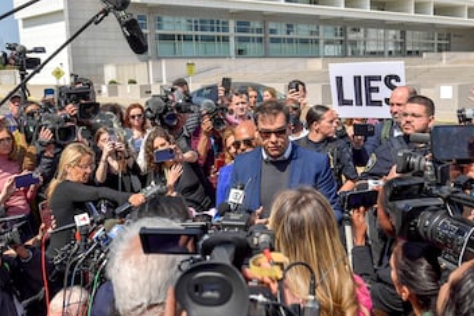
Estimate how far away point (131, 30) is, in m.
3.846
